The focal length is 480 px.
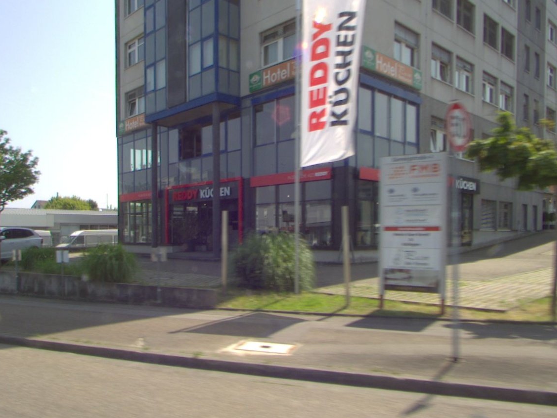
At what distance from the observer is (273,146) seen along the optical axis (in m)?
21.7

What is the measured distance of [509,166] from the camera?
29.9 feet

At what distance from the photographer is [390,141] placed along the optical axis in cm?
2127

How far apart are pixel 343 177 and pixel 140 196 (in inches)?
589

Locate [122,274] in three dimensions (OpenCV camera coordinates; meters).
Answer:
(-4.01, 1.61, 11.95)

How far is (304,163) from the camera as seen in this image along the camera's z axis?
11331 mm

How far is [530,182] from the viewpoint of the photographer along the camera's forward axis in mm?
9232

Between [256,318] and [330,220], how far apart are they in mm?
10893

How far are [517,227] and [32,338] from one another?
3134cm

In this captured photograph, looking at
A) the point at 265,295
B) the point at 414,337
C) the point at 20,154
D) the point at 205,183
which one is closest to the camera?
the point at 414,337

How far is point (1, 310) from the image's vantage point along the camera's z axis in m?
10.0

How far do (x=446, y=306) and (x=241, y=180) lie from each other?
1503 cm

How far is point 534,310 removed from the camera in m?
9.10

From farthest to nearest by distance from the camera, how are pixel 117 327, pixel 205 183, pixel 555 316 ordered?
pixel 205 183
pixel 555 316
pixel 117 327

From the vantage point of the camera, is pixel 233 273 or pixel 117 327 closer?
pixel 117 327

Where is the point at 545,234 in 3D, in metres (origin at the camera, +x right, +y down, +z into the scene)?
(17.73, 1.73, 33.90)

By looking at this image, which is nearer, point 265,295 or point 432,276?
point 432,276

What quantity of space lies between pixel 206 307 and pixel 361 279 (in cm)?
568

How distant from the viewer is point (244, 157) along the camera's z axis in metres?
23.0

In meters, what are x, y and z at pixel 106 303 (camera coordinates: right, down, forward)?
(-4.21, 2.20, 11.28)

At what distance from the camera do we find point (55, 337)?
7.20 m

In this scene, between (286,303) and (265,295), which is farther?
(265,295)

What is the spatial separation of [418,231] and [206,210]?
19535 millimetres
